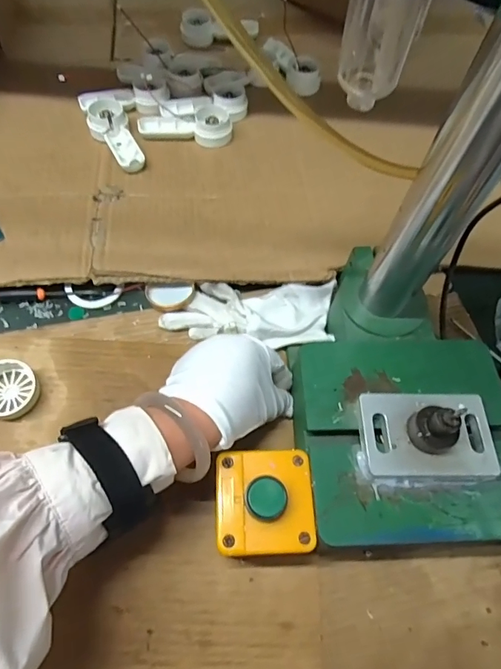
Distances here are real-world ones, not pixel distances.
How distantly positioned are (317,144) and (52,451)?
45.6 centimetres

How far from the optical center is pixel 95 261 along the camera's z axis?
0.438 meters

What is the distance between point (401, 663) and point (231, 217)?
417mm

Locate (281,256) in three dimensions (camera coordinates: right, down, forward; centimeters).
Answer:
(3.3, -8.1, 45.3)

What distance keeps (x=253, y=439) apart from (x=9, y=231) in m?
0.329

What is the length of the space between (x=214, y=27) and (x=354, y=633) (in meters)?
0.744

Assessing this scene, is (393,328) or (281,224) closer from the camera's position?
(393,328)

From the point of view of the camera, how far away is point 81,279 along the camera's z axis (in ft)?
1.408

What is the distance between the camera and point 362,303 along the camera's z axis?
384mm

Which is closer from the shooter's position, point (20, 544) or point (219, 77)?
point (20, 544)

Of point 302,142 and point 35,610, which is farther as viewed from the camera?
point 302,142

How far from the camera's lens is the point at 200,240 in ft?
1.497

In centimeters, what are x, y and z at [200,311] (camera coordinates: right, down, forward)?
(-4.9, -2.2, 42.9)

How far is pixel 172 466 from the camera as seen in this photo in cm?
27.1

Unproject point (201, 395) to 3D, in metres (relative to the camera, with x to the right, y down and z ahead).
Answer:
(-0.033, 0.042, 0.300)

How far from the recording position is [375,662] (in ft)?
1.016

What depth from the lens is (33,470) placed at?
0.239m

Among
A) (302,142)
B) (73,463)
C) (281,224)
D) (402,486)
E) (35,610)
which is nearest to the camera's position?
(35,610)

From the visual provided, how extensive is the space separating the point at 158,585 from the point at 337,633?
135 mm

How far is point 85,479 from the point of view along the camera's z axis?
0.799 ft

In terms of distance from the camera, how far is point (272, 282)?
441mm

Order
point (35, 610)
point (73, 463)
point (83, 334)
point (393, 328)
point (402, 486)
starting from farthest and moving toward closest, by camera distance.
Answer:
point (83, 334) → point (393, 328) → point (402, 486) → point (73, 463) → point (35, 610)

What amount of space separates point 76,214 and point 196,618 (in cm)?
39.8
